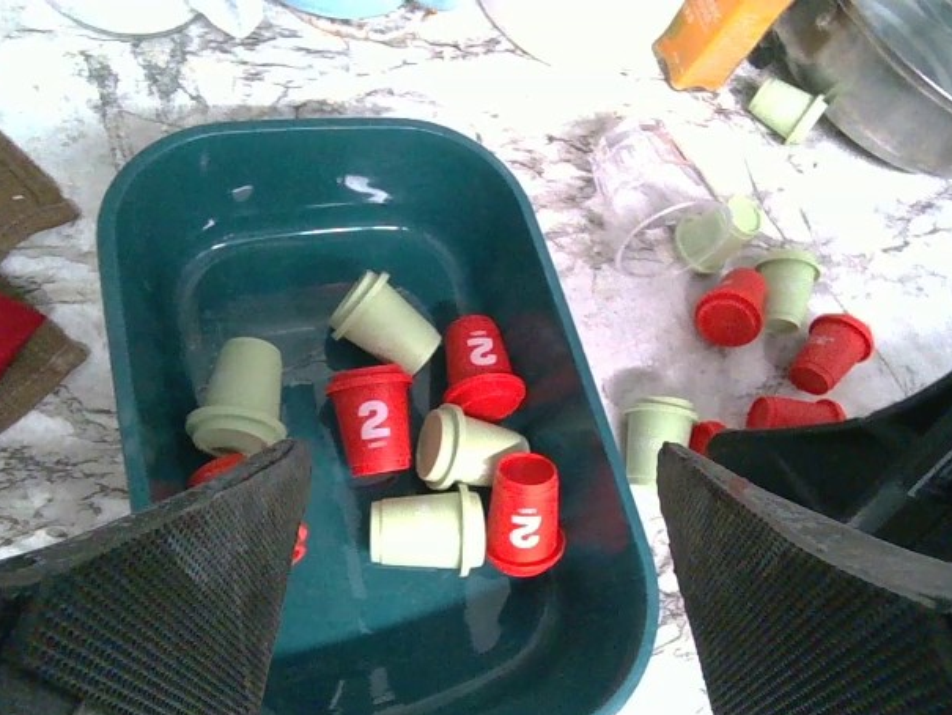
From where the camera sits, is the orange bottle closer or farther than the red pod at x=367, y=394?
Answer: farther
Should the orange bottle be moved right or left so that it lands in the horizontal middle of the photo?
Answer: left
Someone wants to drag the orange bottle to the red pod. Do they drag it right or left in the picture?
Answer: left
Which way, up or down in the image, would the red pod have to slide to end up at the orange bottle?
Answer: up
